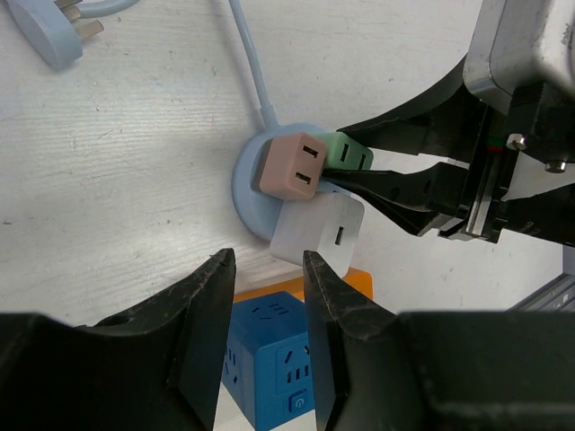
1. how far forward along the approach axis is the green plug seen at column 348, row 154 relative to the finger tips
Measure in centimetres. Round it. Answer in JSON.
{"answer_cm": 11}
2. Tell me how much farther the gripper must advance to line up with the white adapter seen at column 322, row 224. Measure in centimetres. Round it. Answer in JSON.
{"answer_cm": 6}
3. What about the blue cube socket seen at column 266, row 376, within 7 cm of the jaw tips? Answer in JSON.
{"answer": false}
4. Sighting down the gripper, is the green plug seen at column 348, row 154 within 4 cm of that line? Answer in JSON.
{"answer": false}
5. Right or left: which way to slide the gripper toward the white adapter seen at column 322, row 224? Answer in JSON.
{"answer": "right"}
